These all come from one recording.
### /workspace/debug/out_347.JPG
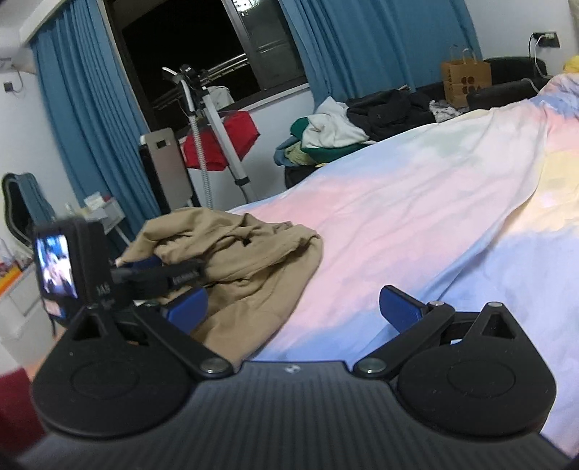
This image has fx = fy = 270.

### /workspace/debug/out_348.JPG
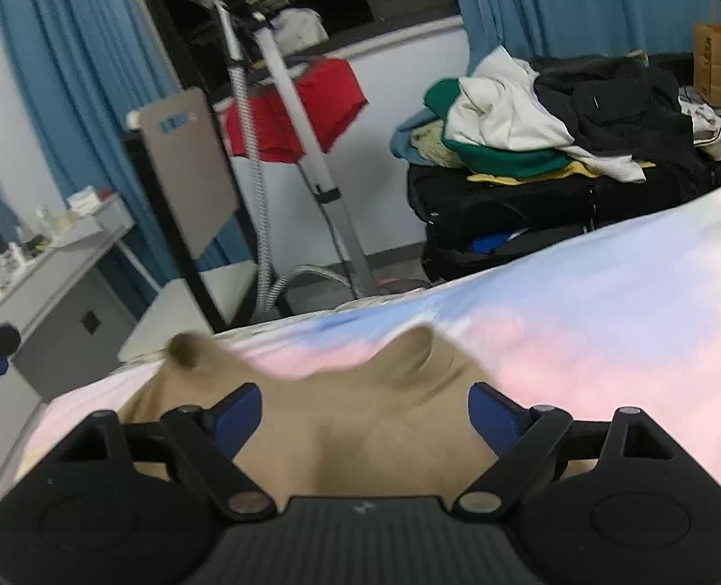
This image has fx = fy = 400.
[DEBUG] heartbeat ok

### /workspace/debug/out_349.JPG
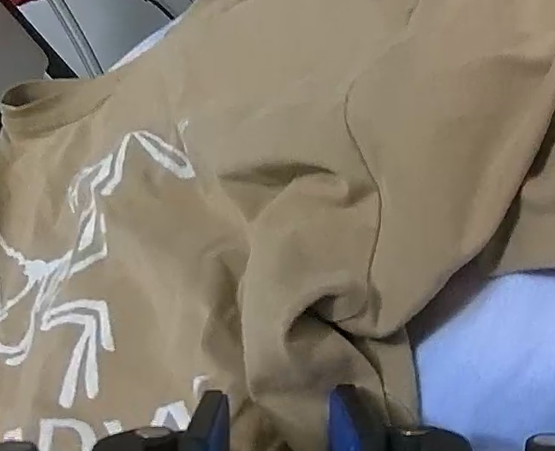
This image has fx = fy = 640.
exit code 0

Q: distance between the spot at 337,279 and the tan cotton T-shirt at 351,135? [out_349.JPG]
The estimated distance from the tan cotton T-shirt at 351,135 to the spot at 337,279 is 0.05 m.
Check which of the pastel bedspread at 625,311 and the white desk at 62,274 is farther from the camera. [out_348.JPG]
Given the pastel bedspread at 625,311 and the white desk at 62,274, the farther one from the lens is the white desk.
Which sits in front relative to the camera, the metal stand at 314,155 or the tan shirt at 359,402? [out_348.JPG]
Weighing the metal stand at 314,155 against the tan shirt at 359,402 for camera distance, the nearer is the tan shirt.
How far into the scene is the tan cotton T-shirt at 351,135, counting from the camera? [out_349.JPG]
The tan cotton T-shirt at 351,135 is at a depth of 0.21 m.
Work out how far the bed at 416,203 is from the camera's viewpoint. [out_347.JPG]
The picture puts the bed at 416,203 at a depth of 0.36 m.
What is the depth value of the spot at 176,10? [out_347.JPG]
The spot at 176,10 lies at roughly 1.42 m from the camera.
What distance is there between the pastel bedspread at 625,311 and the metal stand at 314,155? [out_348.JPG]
The distance from the pastel bedspread at 625,311 to the metal stand at 314,155 is 0.73 m.
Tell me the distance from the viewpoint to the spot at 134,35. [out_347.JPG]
The spot at 134,35 lies at roughly 1.47 m from the camera.
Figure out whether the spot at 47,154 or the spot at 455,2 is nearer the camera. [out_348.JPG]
The spot at 455,2 and the spot at 47,154 differ in depth, and the closer of them is the spot at 455,2.
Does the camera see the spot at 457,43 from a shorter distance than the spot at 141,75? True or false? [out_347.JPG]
True.
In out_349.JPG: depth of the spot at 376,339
The picture puts the spot at 376,339 at a depth of 0.18 m.
